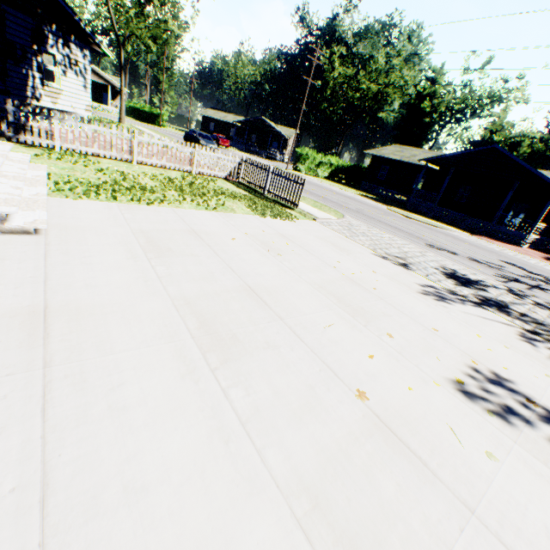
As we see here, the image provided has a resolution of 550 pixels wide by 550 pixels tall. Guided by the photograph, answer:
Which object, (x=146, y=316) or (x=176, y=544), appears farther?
(x=146, y=316)

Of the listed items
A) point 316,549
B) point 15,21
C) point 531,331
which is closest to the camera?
point 316,549

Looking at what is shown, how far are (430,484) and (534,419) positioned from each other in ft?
6.93

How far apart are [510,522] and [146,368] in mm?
3158

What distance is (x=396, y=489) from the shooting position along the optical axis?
2098 mm

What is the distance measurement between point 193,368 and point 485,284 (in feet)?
28.8

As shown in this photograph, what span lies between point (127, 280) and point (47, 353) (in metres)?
1.44

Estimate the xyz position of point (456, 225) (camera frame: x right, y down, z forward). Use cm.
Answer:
(1636, -445, 2475)

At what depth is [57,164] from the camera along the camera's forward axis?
8.19 metres

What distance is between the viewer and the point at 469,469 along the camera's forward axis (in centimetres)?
242

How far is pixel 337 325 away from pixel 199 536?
2904 mm

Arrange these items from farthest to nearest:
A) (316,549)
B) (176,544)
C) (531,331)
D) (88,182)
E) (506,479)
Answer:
(88,182), (531,331), (506,479), (316,549), (176,544)

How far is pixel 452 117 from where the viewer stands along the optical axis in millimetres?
52062

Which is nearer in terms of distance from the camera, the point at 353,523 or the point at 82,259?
the point at 353,523

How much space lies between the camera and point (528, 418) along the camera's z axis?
3252 millimetres

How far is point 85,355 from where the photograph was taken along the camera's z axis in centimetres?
246

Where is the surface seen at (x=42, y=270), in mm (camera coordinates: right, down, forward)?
(-2886, -59, 3414)

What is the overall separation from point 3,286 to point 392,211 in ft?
72.3

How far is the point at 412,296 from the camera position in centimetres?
590

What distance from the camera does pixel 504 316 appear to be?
6.20m

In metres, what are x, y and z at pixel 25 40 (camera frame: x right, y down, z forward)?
(-11.43, -10.72, 12.59)

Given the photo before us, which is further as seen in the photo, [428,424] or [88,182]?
[88,182]

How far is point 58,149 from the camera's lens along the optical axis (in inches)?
388
